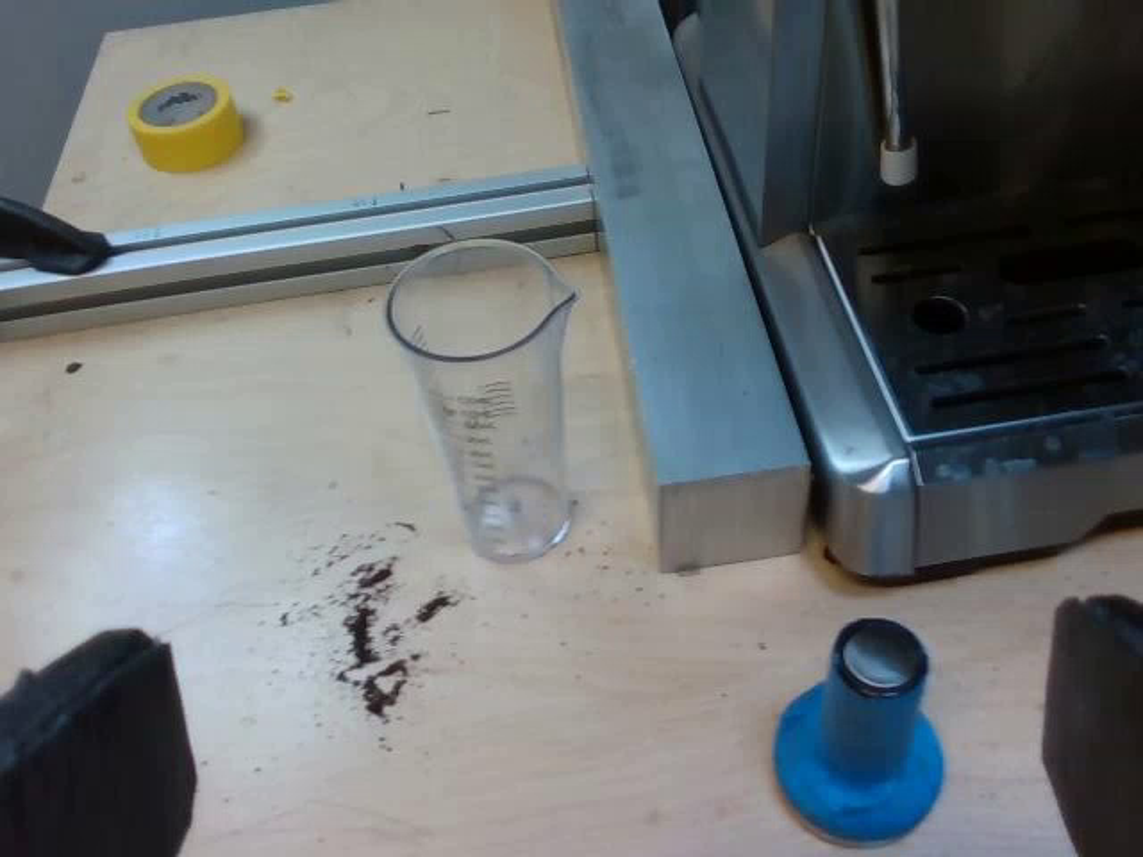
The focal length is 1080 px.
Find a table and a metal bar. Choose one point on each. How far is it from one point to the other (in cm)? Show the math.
Table: at (179, 500), depth ≈ 43.5 cm
Metal bar: at (695, 357), depth ≈ 38.9 cm
Offset across the image ≈ 20.9 cm
Depth offset = 43.5 − 38.9 = 4.6 cm
Distance = √(offset across the image² + depth offset²) = √(20.9² + 4.6²) = 21.4 cm
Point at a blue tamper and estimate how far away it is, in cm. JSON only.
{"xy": [858, 732], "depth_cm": 29.6}
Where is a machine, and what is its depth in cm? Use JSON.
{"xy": [972, 357], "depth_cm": 37.1}
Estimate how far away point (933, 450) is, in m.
0.348
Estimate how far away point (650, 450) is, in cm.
36.4
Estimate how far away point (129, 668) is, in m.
0.107
